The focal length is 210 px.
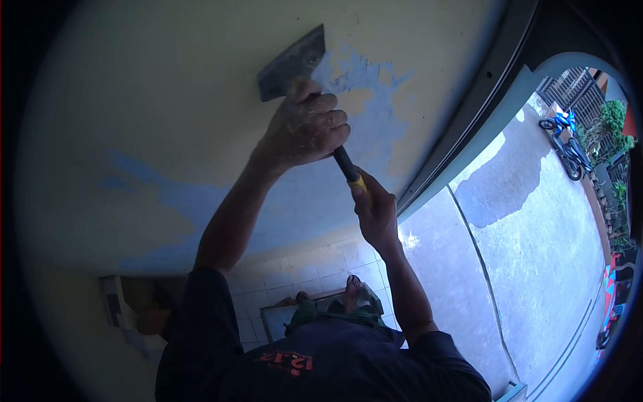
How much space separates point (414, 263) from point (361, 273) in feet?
2.068

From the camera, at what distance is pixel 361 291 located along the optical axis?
1.372 metres

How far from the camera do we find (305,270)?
213.0 centimetres

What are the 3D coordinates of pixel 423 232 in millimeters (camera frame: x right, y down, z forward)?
(1126, 442, 2257)

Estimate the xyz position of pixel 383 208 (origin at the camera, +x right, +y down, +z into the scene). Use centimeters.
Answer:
(8.3, 2.0, 31.0)

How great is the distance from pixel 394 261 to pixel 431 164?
41.7 centimetres

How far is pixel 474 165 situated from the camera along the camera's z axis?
273.1cm

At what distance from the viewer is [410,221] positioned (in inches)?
91.92

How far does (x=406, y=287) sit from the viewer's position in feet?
1.083

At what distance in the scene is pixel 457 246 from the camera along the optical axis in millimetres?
2153

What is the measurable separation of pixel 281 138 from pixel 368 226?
0.618 feet

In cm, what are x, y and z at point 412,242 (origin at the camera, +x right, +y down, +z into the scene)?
(95.0, 54.0, 218.8)

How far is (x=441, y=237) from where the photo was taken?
2.213 metres

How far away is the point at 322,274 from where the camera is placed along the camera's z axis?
2.092 m

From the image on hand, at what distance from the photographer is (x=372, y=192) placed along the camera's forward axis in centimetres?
30.8

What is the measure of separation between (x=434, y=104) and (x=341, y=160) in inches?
10.15
